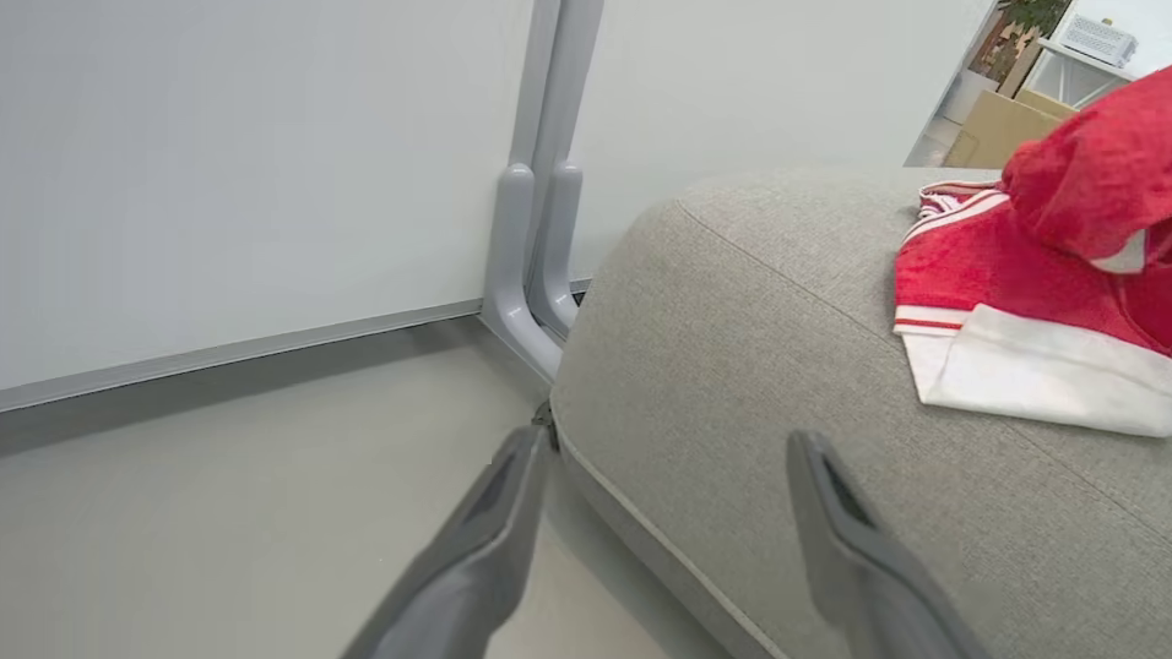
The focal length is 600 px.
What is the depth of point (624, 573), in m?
0.565
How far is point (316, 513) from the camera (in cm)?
50.8
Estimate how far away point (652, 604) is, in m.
0.547
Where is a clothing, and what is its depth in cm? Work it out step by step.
Pixel: (1092, 271)
Opposite edges: (1078, 424), (1128, 86)
Size in the image = sqrt((1128 - 1078)**2 + (424 - 86)**2) = 342 px
True size ~ 17.2 cm
Distance = focal length * true size / size in the image = 600 * 17.2 / 342 = 30.2 cm
